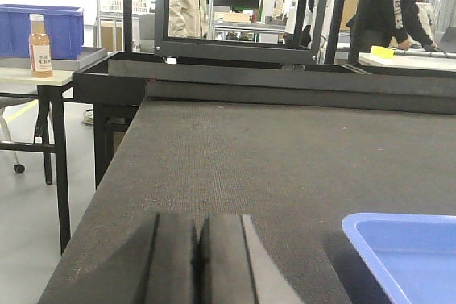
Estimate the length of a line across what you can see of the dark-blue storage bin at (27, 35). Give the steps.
Actual size ≈ 18.5 cm
Opposite edges: (27, 56), (29, 4)
Size in pixels = √((29 − 27)² + (56 − 4)²) = 52 px
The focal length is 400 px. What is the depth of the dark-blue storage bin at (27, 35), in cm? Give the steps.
Depth = focal length × actual size / size in pixels = 400 × 18.5 / 52 = 142.3 cm
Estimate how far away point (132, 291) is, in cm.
7.5
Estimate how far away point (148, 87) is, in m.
0.984
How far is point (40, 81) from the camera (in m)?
1.342
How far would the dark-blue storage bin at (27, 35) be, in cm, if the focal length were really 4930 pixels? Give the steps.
Depth = focal length × actual size / size in pixels = 4930 × 18.5 / 52 = 1753.9 cm
